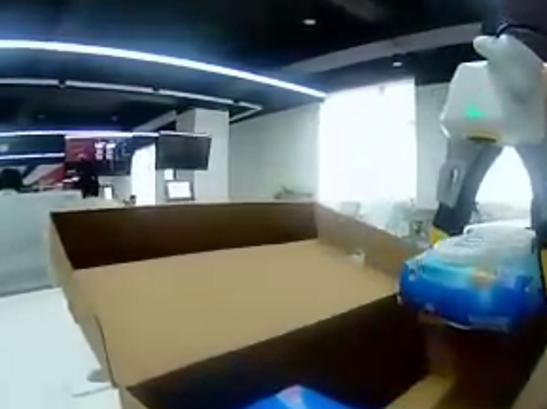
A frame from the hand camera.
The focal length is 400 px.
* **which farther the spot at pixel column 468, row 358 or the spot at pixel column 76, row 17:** spot at pixel column 76, row 17
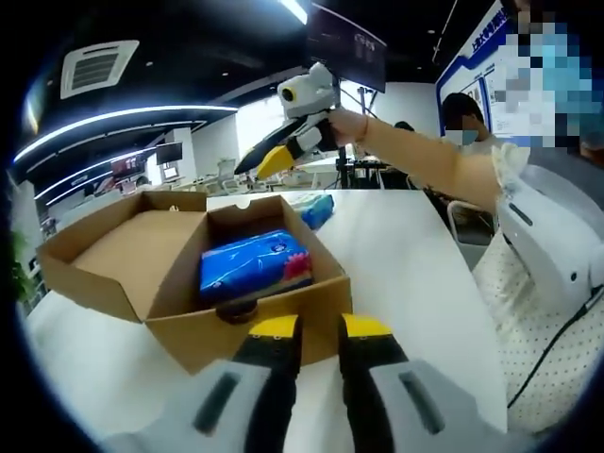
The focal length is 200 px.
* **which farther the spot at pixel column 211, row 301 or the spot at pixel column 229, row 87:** spot at pixel column 229, row 87
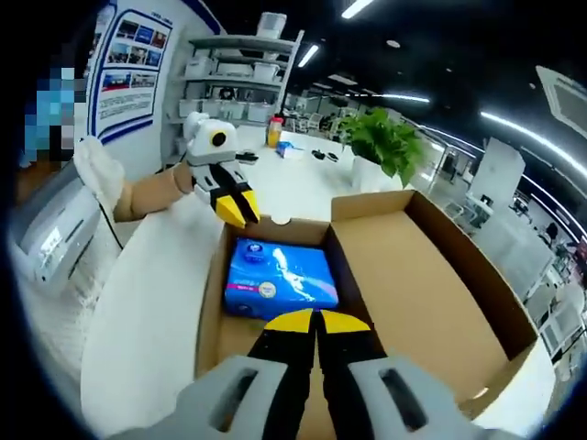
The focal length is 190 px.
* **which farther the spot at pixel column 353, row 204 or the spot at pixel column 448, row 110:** spot at pixel column 448, row 110
